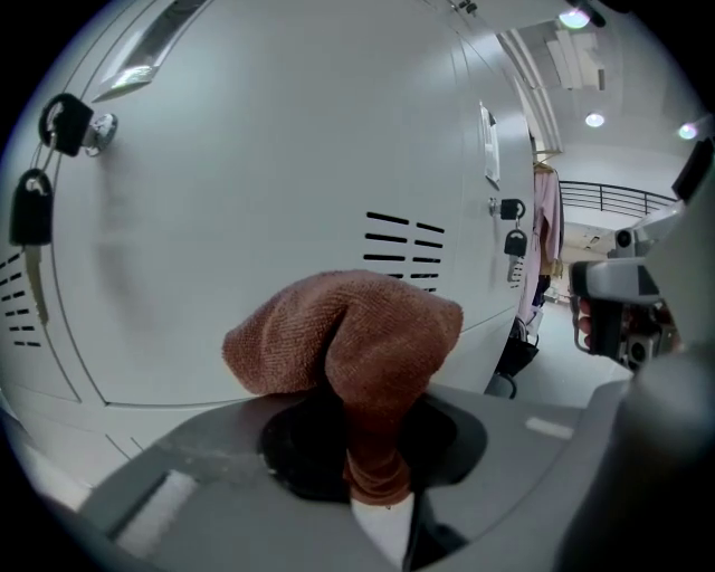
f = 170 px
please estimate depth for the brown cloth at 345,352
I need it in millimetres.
66 mm
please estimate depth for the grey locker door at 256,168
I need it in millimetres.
58 mm
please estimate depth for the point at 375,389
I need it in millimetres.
63 mm
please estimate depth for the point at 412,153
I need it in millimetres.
90 mm
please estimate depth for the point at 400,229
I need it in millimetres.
101 mm
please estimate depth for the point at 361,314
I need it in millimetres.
67 mm
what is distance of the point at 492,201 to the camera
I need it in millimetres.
148 mm
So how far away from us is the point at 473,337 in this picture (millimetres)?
196 mm
